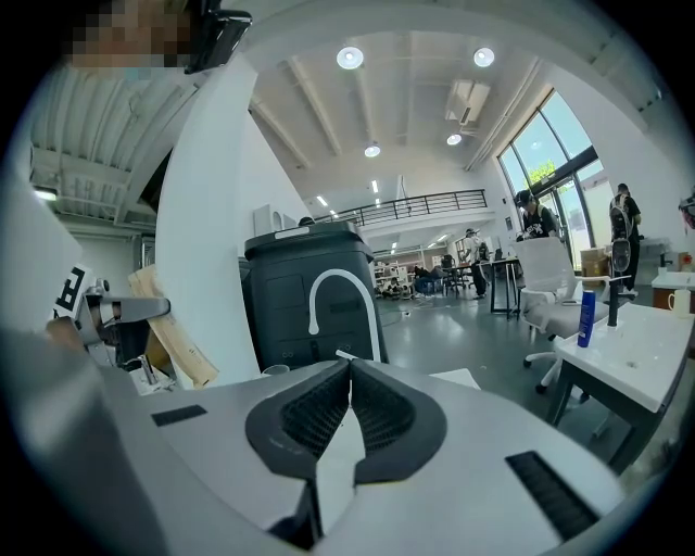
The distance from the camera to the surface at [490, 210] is 4.49 m.
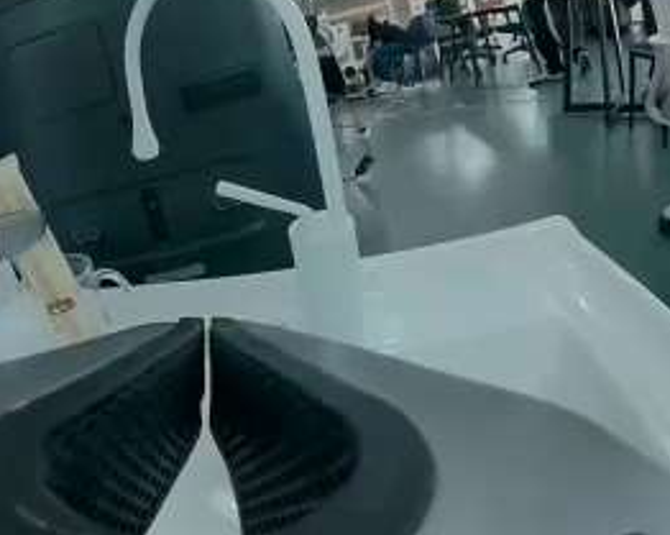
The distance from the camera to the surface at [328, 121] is 0.28 m.
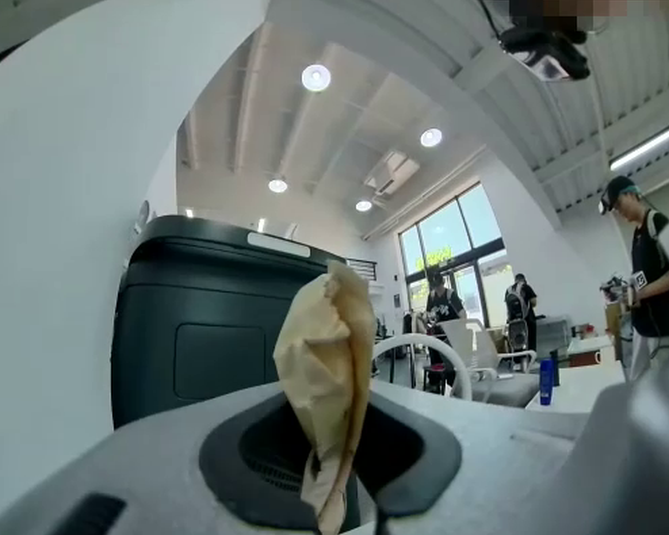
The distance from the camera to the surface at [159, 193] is 1.56 m.
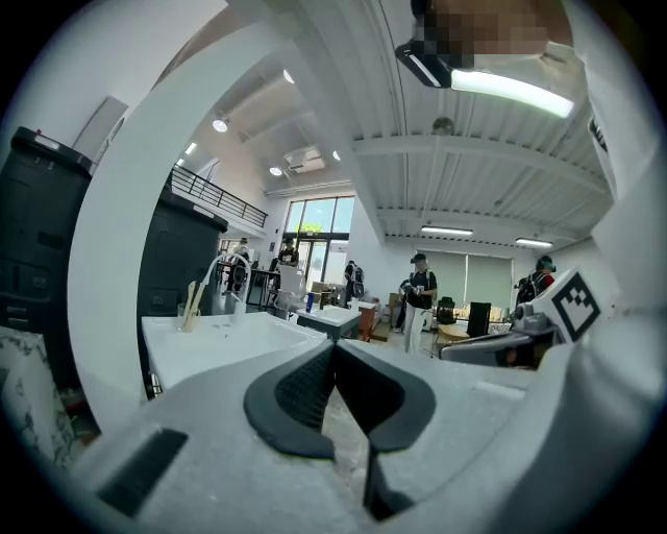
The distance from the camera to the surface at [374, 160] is 2.00 m.
